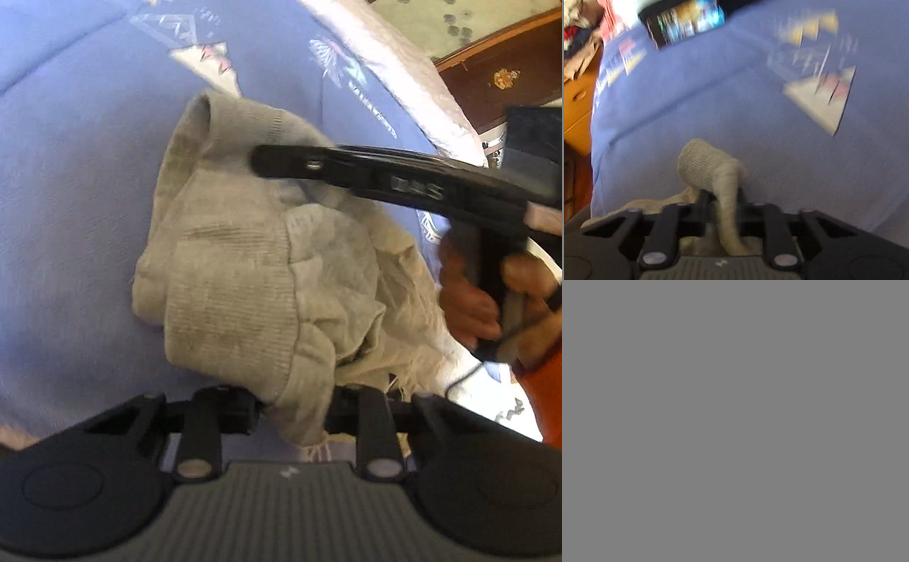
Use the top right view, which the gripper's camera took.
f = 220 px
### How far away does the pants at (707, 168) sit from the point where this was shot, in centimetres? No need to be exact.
14 centimetres

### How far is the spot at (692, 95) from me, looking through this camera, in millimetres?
323 millimetres

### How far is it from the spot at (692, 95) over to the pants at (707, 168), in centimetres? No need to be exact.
21 centimetres

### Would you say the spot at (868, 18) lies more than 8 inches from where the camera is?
yes

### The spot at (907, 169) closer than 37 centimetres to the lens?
yes

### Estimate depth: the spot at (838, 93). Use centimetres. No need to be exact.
25 centimetres

